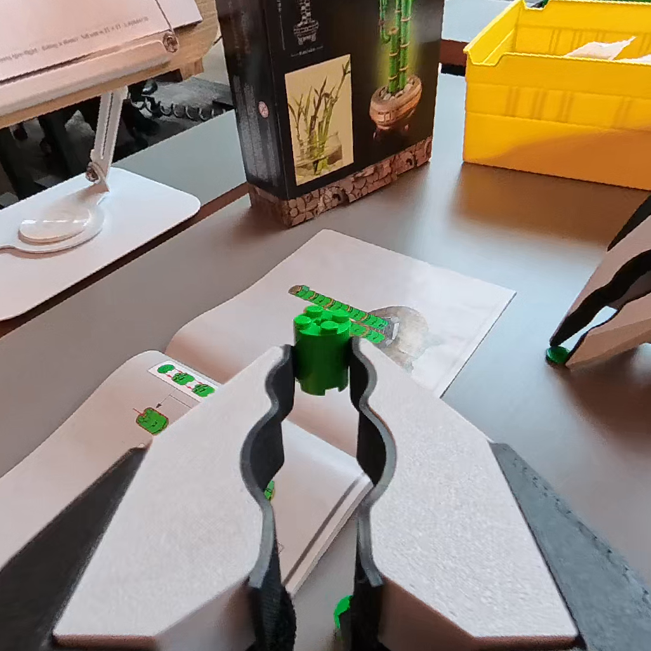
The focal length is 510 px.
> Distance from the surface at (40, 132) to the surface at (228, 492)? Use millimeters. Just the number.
2882
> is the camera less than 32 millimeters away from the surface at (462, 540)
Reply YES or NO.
NO
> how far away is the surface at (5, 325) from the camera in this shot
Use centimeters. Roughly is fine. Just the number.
39
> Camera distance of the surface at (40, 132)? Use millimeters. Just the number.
2499
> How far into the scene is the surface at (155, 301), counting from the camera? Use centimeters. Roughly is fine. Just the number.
40
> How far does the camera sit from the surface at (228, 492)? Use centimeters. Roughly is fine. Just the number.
8
